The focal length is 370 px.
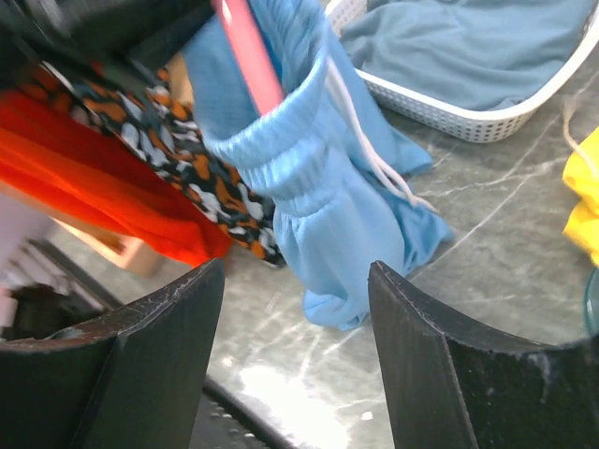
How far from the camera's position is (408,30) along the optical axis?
563 millimetres

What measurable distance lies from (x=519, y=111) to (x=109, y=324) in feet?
1.434

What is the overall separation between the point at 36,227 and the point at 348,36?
0.699 metres

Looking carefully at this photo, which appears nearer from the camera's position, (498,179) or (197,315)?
(197,315)

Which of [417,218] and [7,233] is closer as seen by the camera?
[417,218]

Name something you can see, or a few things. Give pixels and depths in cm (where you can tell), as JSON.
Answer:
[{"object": "white perforated basket", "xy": [468, 108]}, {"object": "white drawstring", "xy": [360, 131]}, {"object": "grey-blue garment", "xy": [468, 42], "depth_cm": 50.9}]

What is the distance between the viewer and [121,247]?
58.4 centimetres

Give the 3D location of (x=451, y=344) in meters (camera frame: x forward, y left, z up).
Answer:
(0.066, -0.026, -0.022)

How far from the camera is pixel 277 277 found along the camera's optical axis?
507mm

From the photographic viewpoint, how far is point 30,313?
45.2 cm

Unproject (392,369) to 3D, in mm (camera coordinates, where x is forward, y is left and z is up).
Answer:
(104, -24, -42)

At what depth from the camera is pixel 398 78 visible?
0.536m

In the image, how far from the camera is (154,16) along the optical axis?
0.136 metres

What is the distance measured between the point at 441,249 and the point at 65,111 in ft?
1.441

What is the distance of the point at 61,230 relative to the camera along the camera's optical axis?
2.322ft

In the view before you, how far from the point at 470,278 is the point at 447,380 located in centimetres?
39.8

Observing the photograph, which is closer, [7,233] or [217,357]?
[217,357]

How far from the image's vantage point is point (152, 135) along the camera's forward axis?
37.2 centimetres
